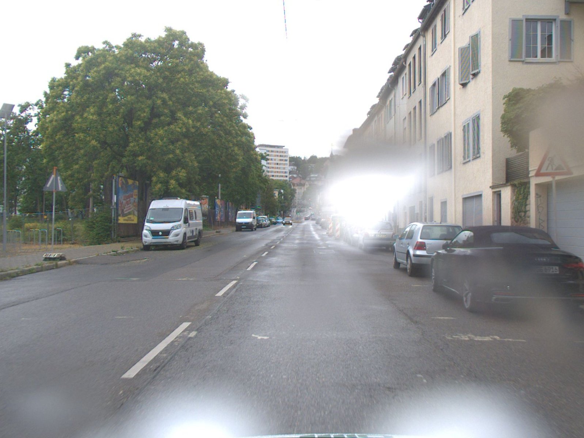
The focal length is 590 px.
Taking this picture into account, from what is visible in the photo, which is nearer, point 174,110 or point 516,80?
point 516,80

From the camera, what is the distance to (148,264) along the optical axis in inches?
770

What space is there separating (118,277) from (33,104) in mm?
65981

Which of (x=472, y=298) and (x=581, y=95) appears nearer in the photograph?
(x=472, y=298)

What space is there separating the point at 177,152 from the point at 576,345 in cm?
2880

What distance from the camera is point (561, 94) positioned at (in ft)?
63.1

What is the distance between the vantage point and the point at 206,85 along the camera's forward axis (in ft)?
118

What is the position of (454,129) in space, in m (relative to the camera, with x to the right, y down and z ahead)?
(8.25, -4.34, 29.60)

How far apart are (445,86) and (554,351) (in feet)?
90.2

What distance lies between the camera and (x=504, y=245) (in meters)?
9.26

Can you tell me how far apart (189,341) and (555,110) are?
1494 centimetres

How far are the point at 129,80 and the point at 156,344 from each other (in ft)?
91.1

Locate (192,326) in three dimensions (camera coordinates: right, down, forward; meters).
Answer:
(-1.40, 1.44, 8.35)

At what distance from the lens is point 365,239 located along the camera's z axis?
93.0 feet

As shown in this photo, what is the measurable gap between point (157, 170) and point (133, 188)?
3.03 m

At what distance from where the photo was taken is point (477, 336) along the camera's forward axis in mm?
7644

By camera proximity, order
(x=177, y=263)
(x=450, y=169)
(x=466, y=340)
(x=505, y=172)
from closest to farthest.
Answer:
(x=466, y=340) → (x=177, y=263) → (x=505, y=172) → (x=450, y=169)

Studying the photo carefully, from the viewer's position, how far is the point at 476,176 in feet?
84.9

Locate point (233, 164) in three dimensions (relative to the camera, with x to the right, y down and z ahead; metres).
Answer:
(-3.85, -3.40, 38.88)

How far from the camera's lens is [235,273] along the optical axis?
16.0 meters

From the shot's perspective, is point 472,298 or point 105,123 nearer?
point 472,298

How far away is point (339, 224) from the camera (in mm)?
43541

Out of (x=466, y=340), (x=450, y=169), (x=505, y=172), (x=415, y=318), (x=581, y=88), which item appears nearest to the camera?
(x=466, y=340)
